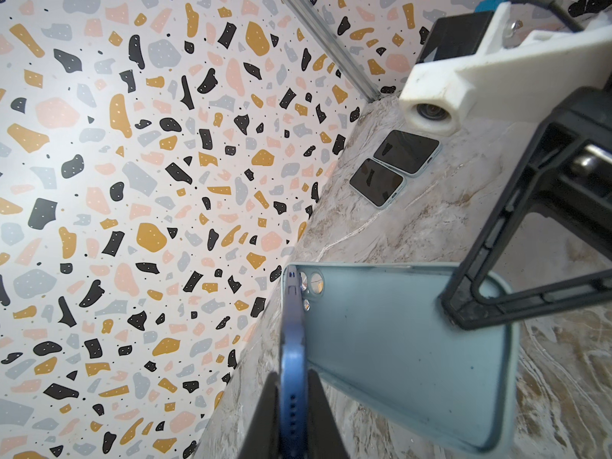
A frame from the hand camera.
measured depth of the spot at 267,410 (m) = 0.07
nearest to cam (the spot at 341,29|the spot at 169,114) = spot at 169,114
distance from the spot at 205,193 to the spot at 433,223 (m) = 0.49
